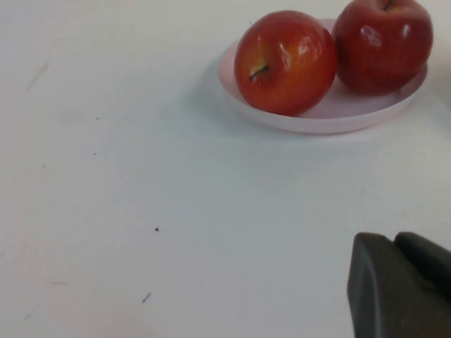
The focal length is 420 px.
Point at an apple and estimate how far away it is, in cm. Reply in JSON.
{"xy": [285, 58], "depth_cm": 30.5}
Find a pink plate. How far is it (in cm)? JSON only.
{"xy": [345, 110], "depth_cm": 35.7}
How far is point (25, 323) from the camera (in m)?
0.246
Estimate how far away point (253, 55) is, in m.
0.316
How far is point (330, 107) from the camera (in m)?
0.362
